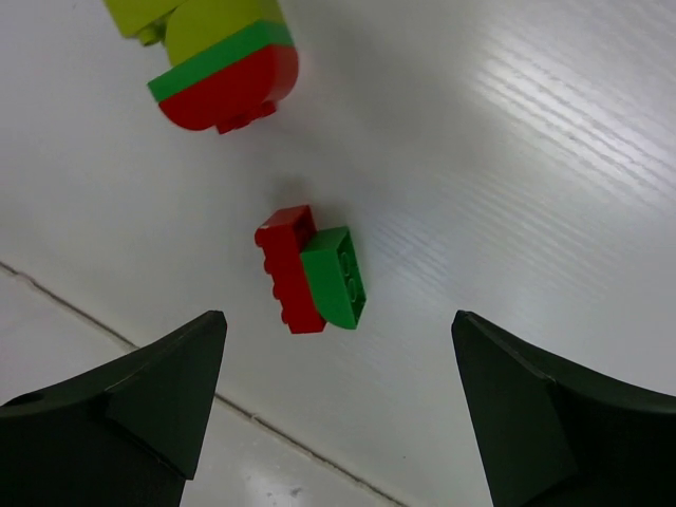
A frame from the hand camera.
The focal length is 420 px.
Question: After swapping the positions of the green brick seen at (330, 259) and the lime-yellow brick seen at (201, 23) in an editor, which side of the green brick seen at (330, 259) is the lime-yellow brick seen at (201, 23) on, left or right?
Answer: right

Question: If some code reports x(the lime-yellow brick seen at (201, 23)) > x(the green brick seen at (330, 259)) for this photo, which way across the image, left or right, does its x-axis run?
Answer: left

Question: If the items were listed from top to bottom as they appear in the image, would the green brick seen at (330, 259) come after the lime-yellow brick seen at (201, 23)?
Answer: yes

